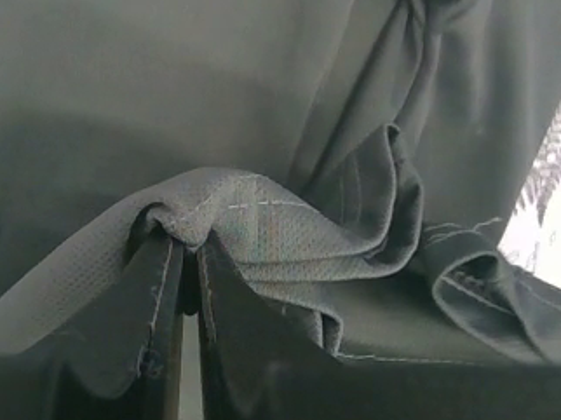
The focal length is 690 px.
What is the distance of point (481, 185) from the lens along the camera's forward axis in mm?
296

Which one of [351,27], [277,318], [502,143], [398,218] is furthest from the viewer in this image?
[502,143]

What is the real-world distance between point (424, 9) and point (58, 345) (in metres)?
0.196

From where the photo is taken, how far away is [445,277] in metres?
0.193

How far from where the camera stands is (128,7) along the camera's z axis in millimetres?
196

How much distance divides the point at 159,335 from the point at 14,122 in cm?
12.8

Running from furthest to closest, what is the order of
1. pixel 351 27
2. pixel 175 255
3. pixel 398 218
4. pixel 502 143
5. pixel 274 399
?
1. pixel 502 143
2. pixel 351 27
3. pixel 398 218
4. pixel 175 255
5. pixel 274 399

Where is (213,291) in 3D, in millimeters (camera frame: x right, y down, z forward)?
(-10, 12, 103)

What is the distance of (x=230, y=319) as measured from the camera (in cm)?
9.2

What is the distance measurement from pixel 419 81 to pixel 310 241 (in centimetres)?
11.8

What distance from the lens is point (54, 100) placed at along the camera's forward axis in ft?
0.639

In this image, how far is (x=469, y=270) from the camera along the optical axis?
0.649 ft

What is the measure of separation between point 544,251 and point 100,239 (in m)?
0.245

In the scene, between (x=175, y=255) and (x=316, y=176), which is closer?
(x=175, y=255)

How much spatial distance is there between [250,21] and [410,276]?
9.3 centimetres

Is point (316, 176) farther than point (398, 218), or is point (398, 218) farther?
point (316, 176)

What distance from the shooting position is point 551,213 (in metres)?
0.325

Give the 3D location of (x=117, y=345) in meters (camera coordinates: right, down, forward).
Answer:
(-0.020, 0.016, 0.081)

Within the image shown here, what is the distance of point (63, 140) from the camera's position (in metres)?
0.200

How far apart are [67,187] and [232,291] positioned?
0.119 meters

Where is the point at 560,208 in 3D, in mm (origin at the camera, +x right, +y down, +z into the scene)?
(125, -1, 327)

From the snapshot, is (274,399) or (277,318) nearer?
(274,399)

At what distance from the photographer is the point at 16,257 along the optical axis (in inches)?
8.05
